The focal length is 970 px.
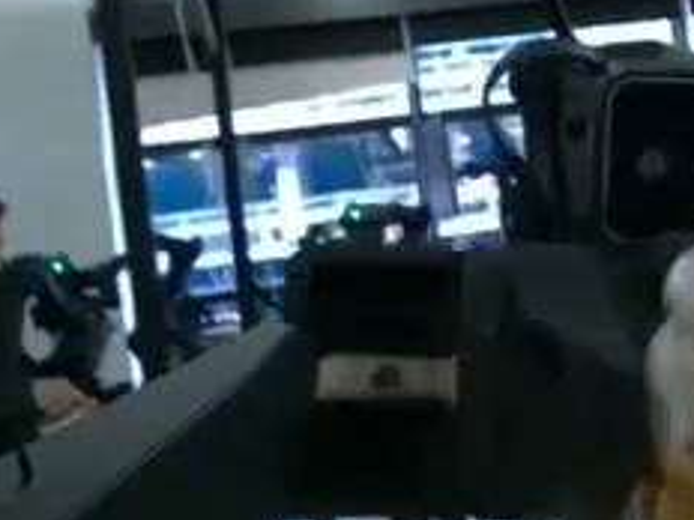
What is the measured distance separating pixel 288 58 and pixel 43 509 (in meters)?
4.243

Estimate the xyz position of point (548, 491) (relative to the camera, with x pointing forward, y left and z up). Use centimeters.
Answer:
(17.6, -3.6, -4.2)

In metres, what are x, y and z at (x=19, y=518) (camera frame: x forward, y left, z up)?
(0.072, 0.021, -0.017)

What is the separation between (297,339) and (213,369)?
0.049 feet

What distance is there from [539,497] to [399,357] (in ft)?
0.157

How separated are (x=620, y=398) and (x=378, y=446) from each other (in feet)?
0.234

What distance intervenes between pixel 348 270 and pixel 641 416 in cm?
9.0

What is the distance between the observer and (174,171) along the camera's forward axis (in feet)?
12.861

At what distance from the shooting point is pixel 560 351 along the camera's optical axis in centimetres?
17.4

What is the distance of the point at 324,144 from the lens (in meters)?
4.202

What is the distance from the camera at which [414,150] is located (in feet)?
13.623

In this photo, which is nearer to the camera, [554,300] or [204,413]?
[204,413]

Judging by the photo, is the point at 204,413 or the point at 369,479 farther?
the point at 369,479

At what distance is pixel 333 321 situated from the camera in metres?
0.222

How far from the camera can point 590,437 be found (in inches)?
6.30

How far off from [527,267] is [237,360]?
114mm

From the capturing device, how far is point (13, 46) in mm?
3908

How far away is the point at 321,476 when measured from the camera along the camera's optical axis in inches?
8.25

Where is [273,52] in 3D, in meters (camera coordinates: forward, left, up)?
(4.224, 0.291, 0.872)

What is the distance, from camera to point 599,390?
0.157 metres
